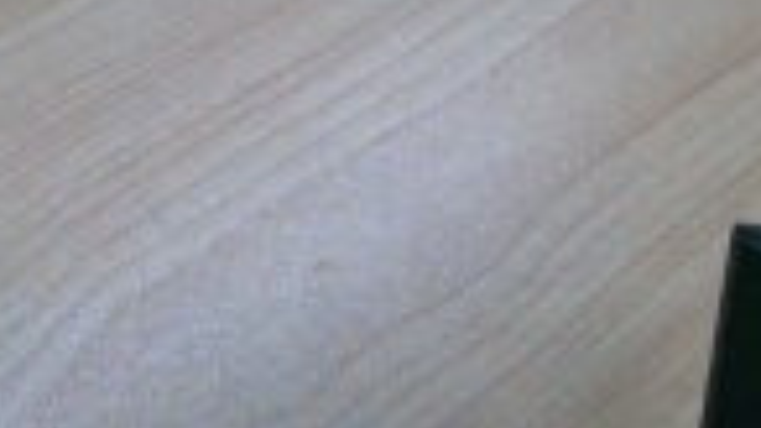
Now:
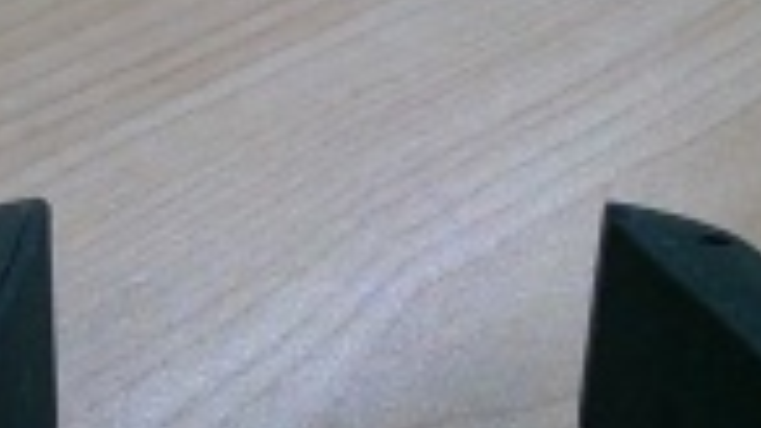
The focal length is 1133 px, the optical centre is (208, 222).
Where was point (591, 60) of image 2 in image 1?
[329, 24]
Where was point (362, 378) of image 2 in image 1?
[45, 418]
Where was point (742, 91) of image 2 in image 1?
[494, 47]
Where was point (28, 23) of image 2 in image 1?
out of view
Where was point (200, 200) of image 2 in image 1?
out of view
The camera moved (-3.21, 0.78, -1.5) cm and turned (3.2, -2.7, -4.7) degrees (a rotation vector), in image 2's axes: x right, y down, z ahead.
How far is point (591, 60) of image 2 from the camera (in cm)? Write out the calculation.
Match in image 1: (329, 24)
Lens distortion: small
Corrected for the turn = (329, 24) rotated by (-3.2, 2.7, 4.7) degrees = (395, 100)
Disparity in x = 395 - 591 = -196 px
Pixels from centre = 395 - 208 = 187 px
Depth = (focal length * move right - pixels from centre * move ahead) / disparity = (1133 * (-3.21) - 187 * (-1.5)) / (-196) = (-3636.93 - (-280.5)) / (-196) = -3356.43 / (-196) = 17.1 cm
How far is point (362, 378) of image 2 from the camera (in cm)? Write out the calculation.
Match in image 1: (45, 418)
Lens distortion: small
Corrected for the turn = (45, 418) rotated by (-3.2, 2.7, 4.7) degrees = (79, 470)
Disparity in x = 79 - 362 = -283 px
Pixels from centre = 79 - 208 = -129 px
Depth = (focal length * move right - pixels from centre * move ahead) / disparity = (1133 * (-3.21) - (-129) * (-1.5)) / (-283) = (-3636.93 - 193.5) / (-283) = -3830.43 / (-283) = 13.5 cm
